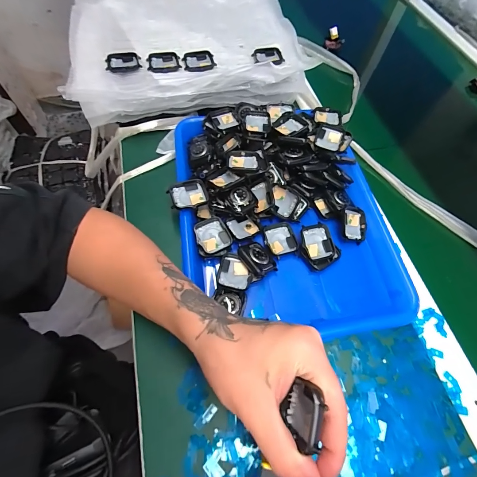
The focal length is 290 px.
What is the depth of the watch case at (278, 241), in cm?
36.5
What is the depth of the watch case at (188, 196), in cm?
35.9
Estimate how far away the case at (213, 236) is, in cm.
35.2
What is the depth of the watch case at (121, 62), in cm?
42.8
